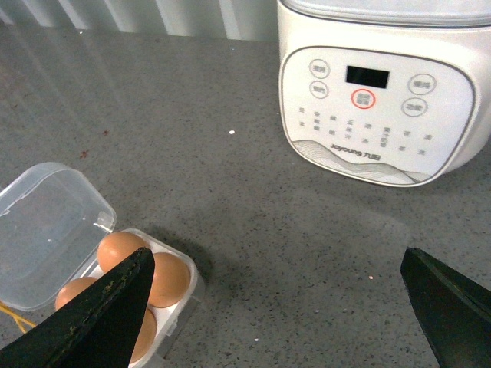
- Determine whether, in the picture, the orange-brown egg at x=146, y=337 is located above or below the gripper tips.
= below
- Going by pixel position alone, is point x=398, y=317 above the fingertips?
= no
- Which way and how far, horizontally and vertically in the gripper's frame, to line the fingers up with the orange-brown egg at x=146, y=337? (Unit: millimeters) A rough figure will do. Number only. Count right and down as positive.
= (-82, 137)
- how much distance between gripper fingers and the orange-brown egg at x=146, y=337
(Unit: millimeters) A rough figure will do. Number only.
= 171
